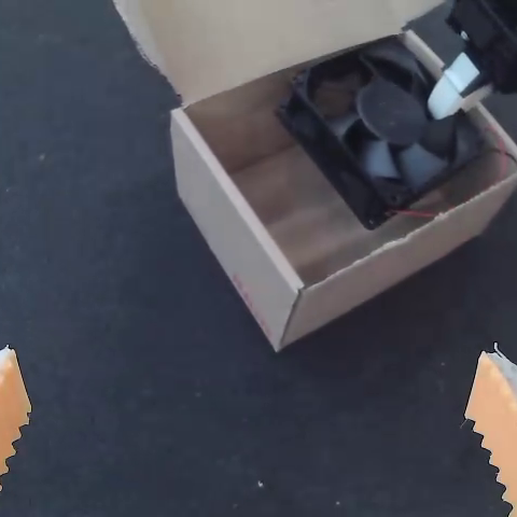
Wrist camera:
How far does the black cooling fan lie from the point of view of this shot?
31.7 cm.

